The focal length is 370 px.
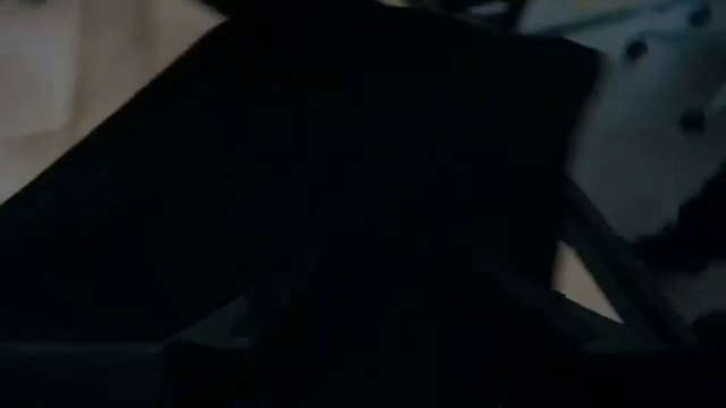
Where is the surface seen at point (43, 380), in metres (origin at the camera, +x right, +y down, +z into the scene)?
(-0.032, 0.017, 0.036)

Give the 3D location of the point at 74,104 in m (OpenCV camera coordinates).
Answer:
(-0.153, -0.054, 0.191)

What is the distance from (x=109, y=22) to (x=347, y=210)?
205 millimetres

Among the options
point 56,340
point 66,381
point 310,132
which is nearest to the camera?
point 66,381

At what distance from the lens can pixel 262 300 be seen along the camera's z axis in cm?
7.4

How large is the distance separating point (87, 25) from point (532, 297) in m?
0.287

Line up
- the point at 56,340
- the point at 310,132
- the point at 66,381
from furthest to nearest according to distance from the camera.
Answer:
the point at 310,132 > the point at 56,340 > the point at 66,381

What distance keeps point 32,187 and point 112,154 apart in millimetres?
35

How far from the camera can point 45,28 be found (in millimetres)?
224

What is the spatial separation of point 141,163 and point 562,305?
0.575 feet

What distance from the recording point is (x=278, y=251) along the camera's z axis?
145 mm

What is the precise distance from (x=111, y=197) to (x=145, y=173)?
0.055 feet

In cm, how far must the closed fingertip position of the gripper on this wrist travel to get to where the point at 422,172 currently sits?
6.3

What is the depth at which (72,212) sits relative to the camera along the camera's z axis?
0.509ft

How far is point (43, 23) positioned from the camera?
0.744ft

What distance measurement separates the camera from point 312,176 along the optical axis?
16.1 cm

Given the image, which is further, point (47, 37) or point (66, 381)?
point (47, 37)

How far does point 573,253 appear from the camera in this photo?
0.141 m

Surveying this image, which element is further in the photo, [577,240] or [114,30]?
[114,30]

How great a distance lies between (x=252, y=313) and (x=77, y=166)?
155 mm

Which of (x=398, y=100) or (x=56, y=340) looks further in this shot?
(x=398, y=100)

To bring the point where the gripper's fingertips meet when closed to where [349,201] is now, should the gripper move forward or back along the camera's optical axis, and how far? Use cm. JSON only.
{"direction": "forward", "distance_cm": 4.5}

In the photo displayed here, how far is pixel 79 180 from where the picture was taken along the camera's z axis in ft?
0.535

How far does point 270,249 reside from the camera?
0.145 meters

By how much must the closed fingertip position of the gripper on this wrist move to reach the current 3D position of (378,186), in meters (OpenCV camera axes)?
(-0.005, -0.028, 0.049)

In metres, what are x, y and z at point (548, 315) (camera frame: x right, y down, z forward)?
(0.034, 0.020, 0.068)

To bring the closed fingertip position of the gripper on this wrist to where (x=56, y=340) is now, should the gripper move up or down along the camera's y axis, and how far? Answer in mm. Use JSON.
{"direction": "down", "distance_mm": 28}
